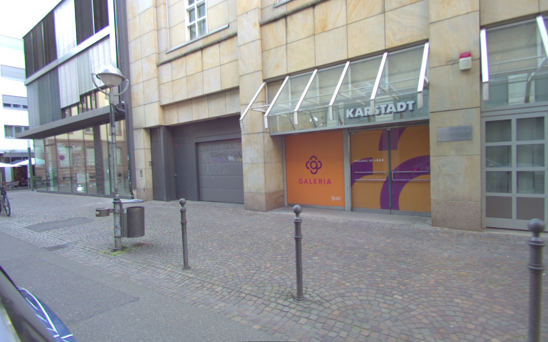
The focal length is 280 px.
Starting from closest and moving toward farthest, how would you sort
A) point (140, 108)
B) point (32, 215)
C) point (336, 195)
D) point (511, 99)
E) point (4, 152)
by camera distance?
point (511, 99)
point (336, 195)
point (32, 215)
point (140, 108)
point (4, 152)

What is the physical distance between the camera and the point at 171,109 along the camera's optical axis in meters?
11.3

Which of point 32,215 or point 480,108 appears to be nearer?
point 480,108

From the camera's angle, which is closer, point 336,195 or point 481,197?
point 481,197

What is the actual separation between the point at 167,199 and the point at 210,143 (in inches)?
121

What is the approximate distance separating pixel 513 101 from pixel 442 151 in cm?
149

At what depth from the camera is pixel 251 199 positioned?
8.80 m

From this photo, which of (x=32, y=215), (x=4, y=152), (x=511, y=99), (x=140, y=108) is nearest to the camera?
(x=511, y=99)

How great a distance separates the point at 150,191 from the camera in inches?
490

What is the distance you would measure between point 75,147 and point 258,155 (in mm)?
32480

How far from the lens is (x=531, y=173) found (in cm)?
541

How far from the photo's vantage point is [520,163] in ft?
17.8

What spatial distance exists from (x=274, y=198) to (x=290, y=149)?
1.60 meters

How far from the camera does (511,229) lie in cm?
550

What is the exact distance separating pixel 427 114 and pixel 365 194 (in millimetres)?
2562

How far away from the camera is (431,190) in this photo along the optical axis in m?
6.92

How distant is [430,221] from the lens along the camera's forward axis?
6591 millimetres

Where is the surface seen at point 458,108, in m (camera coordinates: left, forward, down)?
(-3.73, 5.62, -1.18)

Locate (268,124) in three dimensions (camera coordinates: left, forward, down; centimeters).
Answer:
(4, 865, -135)

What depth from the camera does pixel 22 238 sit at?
6959mm

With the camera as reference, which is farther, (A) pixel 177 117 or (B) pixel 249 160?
(A) pixel 177 117

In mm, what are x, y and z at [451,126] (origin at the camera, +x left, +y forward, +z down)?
(-3648, 5716, -843)

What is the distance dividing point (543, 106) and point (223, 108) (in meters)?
8.02
